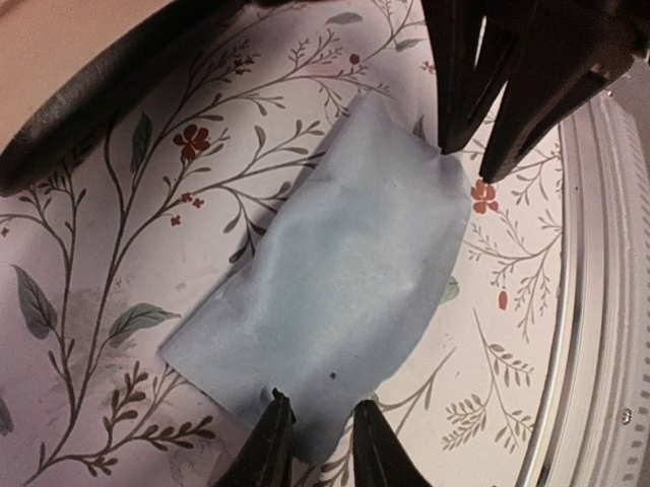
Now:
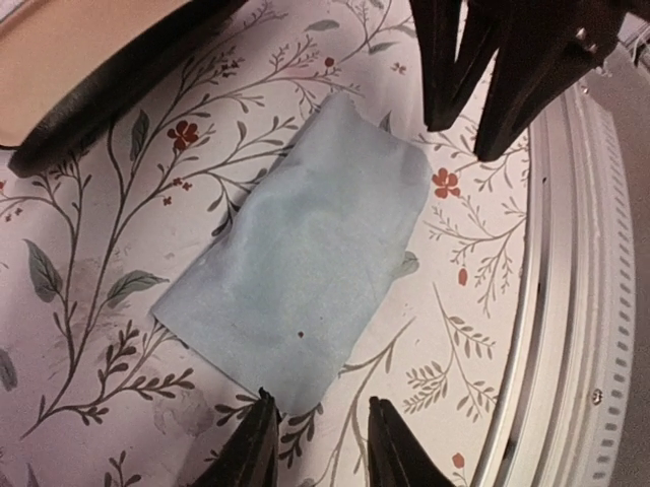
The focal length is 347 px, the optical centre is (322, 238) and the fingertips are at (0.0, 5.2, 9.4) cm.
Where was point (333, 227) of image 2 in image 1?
[369, 253]
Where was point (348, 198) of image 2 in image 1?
[385, 218]
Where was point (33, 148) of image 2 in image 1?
[15, 160]
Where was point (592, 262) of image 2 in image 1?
[623, 277]
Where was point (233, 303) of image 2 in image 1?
[256, 345]
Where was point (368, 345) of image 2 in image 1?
[407, 382]
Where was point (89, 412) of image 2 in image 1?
[96, 462]
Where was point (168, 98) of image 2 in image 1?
[173, 99]
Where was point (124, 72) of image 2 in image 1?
[123, 71]
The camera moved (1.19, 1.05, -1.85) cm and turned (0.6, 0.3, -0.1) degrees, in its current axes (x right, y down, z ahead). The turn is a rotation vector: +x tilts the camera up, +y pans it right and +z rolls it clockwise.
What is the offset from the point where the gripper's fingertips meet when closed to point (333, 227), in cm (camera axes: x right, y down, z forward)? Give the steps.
In image 1: (369, 253)
Lens distortion: small
With the camera's turn undone = (369, 253) rotated by (-0.6, -0.3, 0.1) degrees = (367, 257)
Disparity in x = 367 − 333 = 34 px
Pixels from centre = 367 − 322 = 45 px
Depth = (focal length × move right − pixels from centre × move ahead) ÷ disparity = (347 × 1.19 − 45 × (-1.85)) ÷ 34 = (412.93 − (-83.25)) ÷ 34 = 496.18 ÷ 34 = 14.6 cm
Right of the camera = (x − centre x) × depth ÷ focal length = (333 − 322) × 14.6 ÷ 347 = 0.5 cm
Down from the camera = (y − centre y) × depth ÷ focal length = (227 − 238) × 14.6 ÷ 347 = -0.5 cm
Offset = (right, down, depth) − fingertips = (0.5, -0.5, 14.6) − (0.0, 5.2, 9.4) = (0.5, -5.7, 5.2) cm
Between the fingers? no
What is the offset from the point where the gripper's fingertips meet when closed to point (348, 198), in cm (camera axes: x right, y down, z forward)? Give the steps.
In image 1: (385, 218)
Lens distortion: small
With the camera's turn undone = (385, 218) rotated by (-0.6, -0.3, 0.1) degrees = (383, 222)
Disparity in x = 383 − 348 = 35 px
Pixels from centre = 383 − 322 = 61 px
Depth = (focal length × move right − pixels from centre × move ahead) ÷ disparity = (347 × 1.19 − 61 × (-1.85)) ÷ 35 = (412.93 − (-112.85)) ÷ 35 = 525.78 ÷ 35 = 15.0 cm
Right of the camera = (x − centre x) × depth ÷ focal length = (348 − 322) × 15.0 ÷ 347 = 1.1 cm
Down from the camera = (y − centre y) × depth ÷ focal length = (198 − 238) × 15.0 ÷ 347 = -1.7 cm
Offset = (right, down, depth) − fingertips = (1.1, -1.7, 15.0) − (0.0, 5.2, 9.4) = (1.1, -6.9, 5.6) cm
Between the fingers? no
